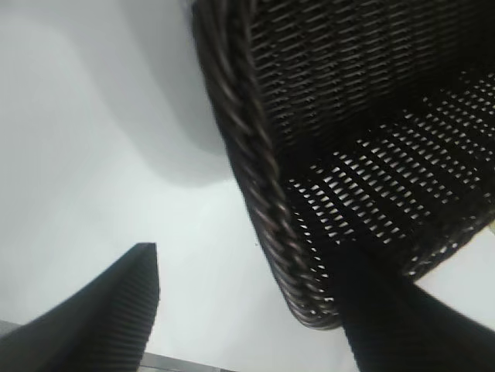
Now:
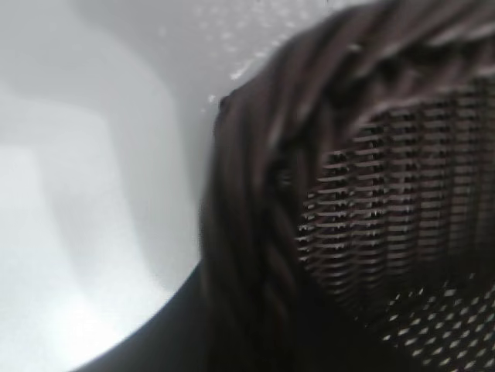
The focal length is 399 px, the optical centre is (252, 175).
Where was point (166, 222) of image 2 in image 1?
[165, 110]
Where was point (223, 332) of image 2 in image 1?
on the gripper
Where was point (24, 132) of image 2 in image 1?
[42, 50]
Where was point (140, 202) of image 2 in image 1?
[141, 96]
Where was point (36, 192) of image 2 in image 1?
[62, 97]
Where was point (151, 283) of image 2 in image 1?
[163, 161]
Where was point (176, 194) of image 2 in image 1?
[168, 86]
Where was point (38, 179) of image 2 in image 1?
[61, 86]
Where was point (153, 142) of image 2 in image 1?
[141, 45]
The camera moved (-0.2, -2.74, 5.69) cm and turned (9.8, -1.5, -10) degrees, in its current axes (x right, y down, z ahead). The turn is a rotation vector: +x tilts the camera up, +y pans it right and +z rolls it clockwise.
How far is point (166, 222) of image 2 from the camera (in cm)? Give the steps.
In image 1: (165, 110)
Lens distortion: small
Without the rotation = (165, 110) rotated by (-9.8, 1.5, 10) degrees = (184, 166)
Shift in y = 166 - 222 = -56 px
Pixels from centre = 166 - 175 = -9 px
Depth = (focal length * move down - pixels from centre * move ahead) / shift = (399 * (-2.74) - (-9) * 5.69) / (-56) = (-1093.26 - (-51.21)) / (-56) = -1042.05 / (-56) = 18.6 cm
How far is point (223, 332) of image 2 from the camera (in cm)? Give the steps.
In image 1: it moves with the camera, so can't triangulate
Depth by eye: about 7.3 cm
